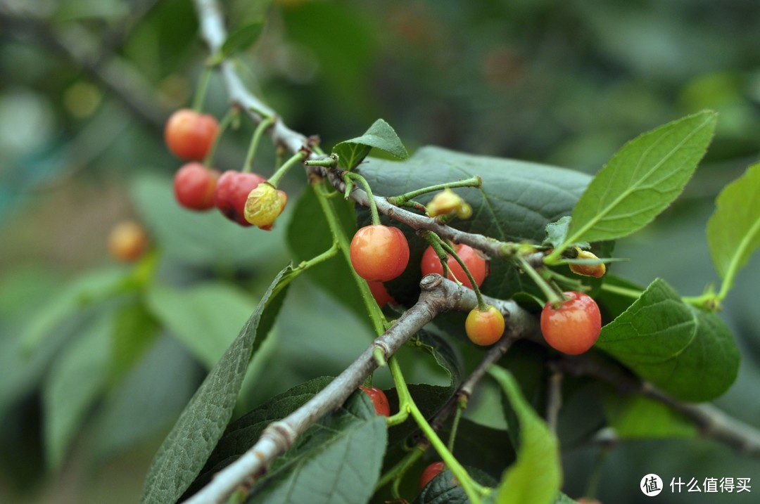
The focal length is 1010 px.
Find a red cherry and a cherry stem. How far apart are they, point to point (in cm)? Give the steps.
Red cherry: pixel (454, 266), depth ≈ 25.4 cm
Cherry stem: pixel (435, 188), depth ≈ 23.4 cm
Difference across the image ≈ 1.9 cm
Depth difference = 25.4 - 23.4 = 2.0 cm
Straight-line distance = √(difference across the image² + depth difference²) = √(1.9² + 2.0²) = 2.8 cm
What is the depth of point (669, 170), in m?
0.231
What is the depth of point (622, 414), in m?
0.322
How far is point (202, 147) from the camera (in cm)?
34.2
